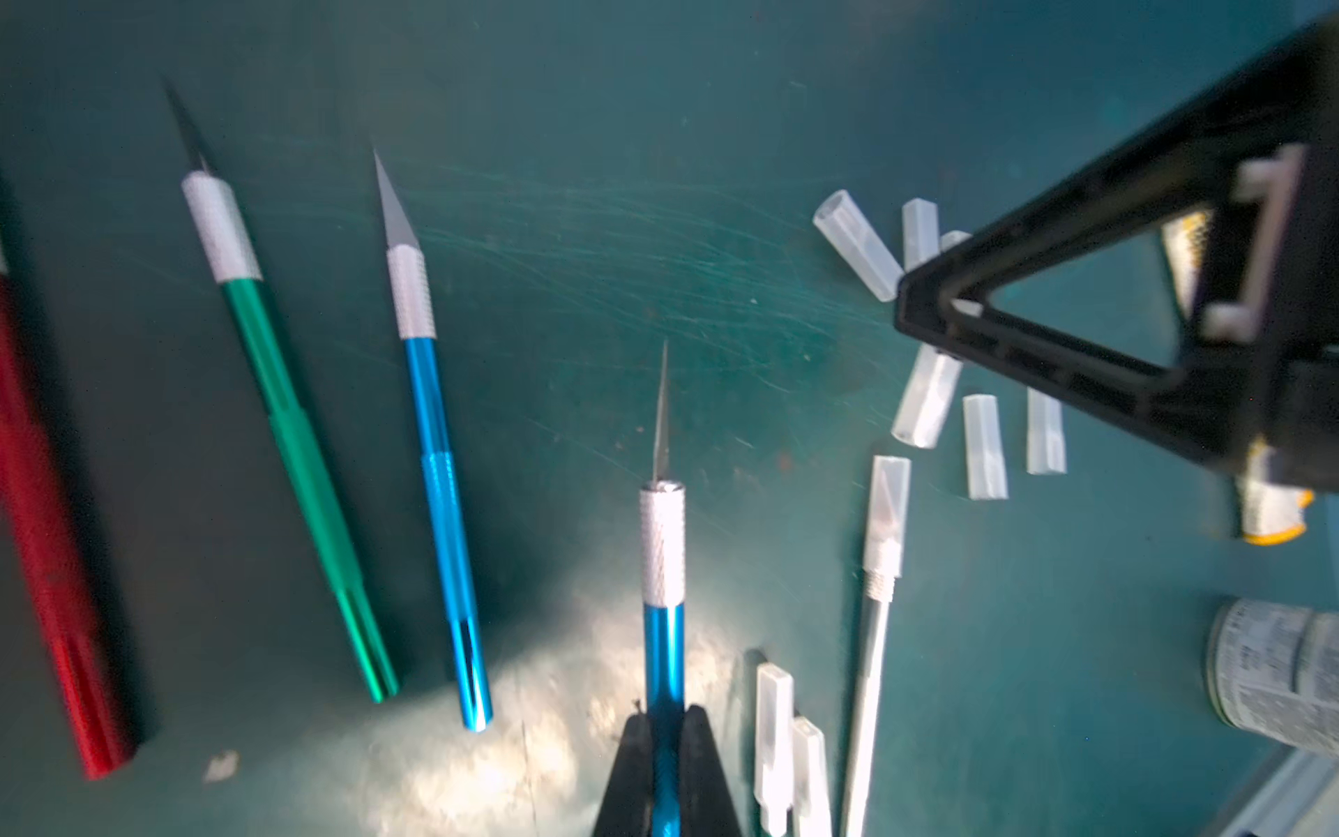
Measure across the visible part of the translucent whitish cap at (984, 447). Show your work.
Physical span ≈ 3.9 cm
Endpoints: (981, 395), (988, 498)
Span in pixels = √((988 − 981)² + (498 − 395)²) = 103 px
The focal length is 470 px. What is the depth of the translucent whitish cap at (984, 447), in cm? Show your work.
Distance = focal length × physical span / span in pixels = 470 × 3.9 / 103 = 17.8 cm
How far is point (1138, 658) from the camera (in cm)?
24.1
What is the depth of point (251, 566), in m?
0.104
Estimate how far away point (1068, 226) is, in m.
0.105
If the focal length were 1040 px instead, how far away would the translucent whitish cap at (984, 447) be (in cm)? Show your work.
Distance = focal length × physical span / span in pixels = 1040 × 3.9 / 103 = 39.4 cm
